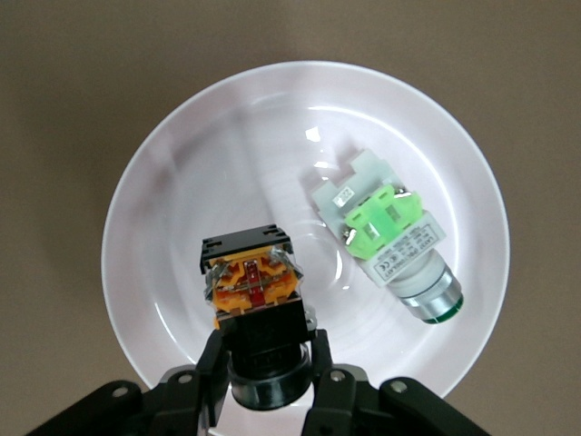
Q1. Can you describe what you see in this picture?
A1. Two push-button switch components, one black and orange and one grey and green, are in a round white plate on a brown surface, with my black gripper at the bottom.

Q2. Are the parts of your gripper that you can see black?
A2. Yes, they're black.

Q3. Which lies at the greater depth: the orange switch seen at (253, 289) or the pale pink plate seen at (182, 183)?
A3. pale pink plate

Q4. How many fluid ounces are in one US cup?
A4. 8 fluid ounces.

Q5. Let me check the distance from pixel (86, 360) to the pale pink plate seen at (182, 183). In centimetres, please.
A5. 10.7

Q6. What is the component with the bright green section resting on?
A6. A round, whitish plate.

